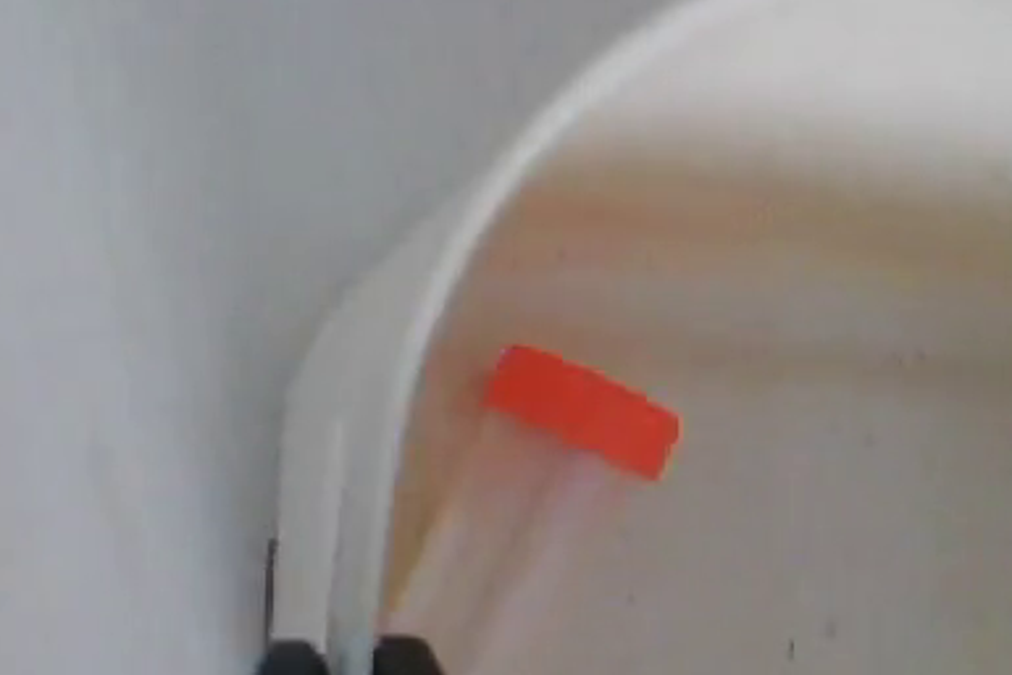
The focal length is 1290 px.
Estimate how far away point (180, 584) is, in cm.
24.2
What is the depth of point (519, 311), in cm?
22.1
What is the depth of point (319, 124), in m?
0.245
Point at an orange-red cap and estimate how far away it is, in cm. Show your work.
Position in the image: (542, 390)
Edge pixels: (498, 368), (671, 451)
Apparent size = √((671 - 498)² + (451 - 368)²) = 192 px
True size ≈ 3.3 cm
Distance from the camera = focal length × true size / apparent size = 1290 × 3.3 / 192 = 22.2 cm
